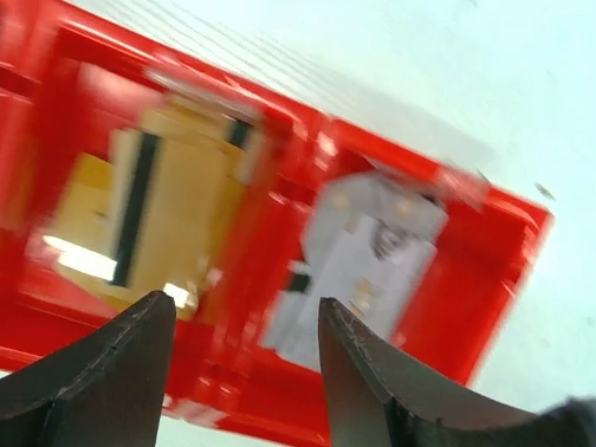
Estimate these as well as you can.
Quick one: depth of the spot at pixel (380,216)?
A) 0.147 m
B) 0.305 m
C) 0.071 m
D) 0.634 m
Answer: B
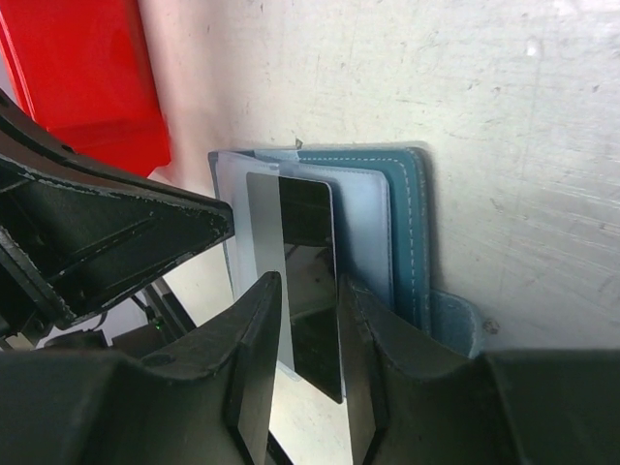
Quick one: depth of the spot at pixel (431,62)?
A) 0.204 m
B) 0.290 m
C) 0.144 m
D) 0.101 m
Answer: D
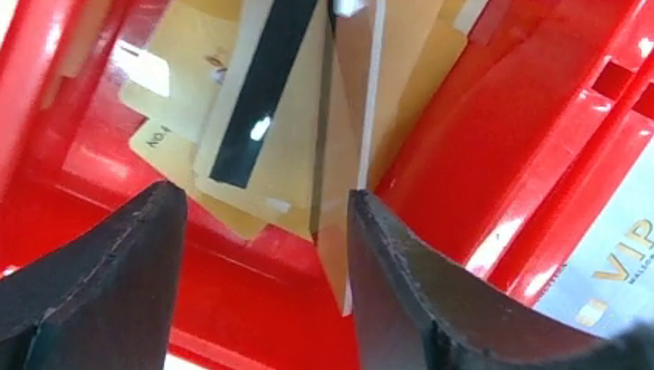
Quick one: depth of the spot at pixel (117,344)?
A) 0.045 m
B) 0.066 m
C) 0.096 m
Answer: C
